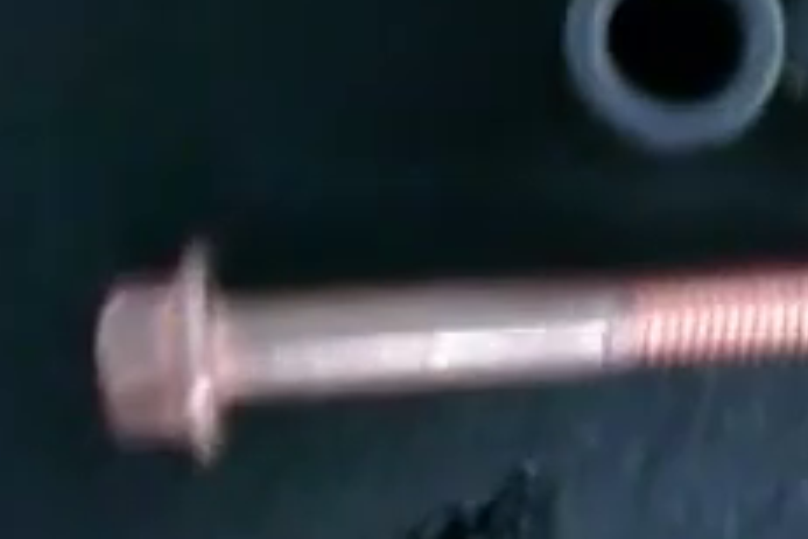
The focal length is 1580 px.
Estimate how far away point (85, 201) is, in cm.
16.3
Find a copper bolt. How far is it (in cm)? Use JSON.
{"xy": [187, 348], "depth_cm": 14.7}
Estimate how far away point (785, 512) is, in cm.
17.2
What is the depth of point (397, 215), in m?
0.166
